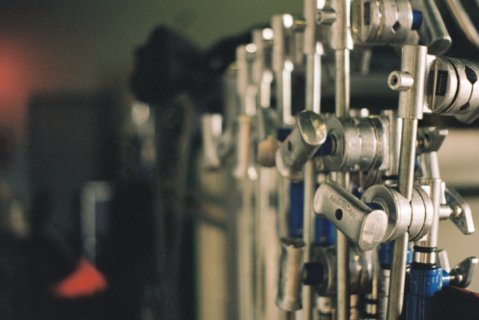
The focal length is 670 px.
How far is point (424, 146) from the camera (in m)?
0.766
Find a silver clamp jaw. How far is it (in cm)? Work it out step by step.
Location: (374, 218)
Edge pixels: (313, 206), (431, 219)
Span in pixels = sqrt((431 - 313)^2 + (219 - 206)^2) = 119 px
Actual span: about 12.2 cm
Distance = focal length * actual span / span in pixels = 670 * 12.2 / 119 = 68.7 cm
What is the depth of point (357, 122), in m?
0.757
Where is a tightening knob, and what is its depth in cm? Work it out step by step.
Location: (350, 215)
Edge pixels: (316, 190), (382, 238)
Span in pixels = sqrt((382 - 316)^2 + (238 - 190)^2) = 82 px
Actual span: about 8.2 cm
Distance = focal length * actual span / span in pixels = 670 * 8.2 / 82 = 67.0 cm
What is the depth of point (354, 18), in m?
0.777
